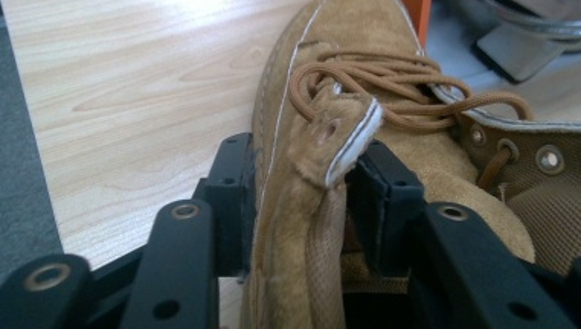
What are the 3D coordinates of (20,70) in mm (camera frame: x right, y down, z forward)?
(-192, -67, 227)

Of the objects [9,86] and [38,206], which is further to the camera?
[9,86]

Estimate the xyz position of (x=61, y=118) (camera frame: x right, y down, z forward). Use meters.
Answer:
(-0.156, -0.032, 0.218)

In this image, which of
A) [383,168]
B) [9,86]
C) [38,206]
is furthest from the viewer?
[9,86]

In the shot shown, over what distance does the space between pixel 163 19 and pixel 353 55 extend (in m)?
0.168

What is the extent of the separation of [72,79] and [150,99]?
0.187 ft

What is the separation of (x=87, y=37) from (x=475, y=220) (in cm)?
27.8

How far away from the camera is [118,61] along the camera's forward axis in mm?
239

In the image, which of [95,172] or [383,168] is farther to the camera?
[95,172]

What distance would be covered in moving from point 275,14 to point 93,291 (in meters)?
0.264

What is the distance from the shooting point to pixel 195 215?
7.5 centimetres

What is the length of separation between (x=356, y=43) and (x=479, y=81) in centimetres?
14.4

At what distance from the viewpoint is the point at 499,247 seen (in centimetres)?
6.6

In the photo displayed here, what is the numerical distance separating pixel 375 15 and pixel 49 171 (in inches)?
8.89

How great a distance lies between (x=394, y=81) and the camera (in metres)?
0.164

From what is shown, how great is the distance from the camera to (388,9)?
0.677ft

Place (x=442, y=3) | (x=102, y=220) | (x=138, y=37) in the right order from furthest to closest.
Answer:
(x=442, y=3)
(x=138, y=37)
(x=102, y=220)

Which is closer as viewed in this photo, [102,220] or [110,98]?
[102,220]

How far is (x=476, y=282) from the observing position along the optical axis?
0.057 meters

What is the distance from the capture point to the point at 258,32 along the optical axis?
10.52 inches

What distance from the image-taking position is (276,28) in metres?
0.272

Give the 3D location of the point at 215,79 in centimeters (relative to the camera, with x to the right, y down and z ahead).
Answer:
(-5.6, -6.3, 24.6)

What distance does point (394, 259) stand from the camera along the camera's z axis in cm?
8.3
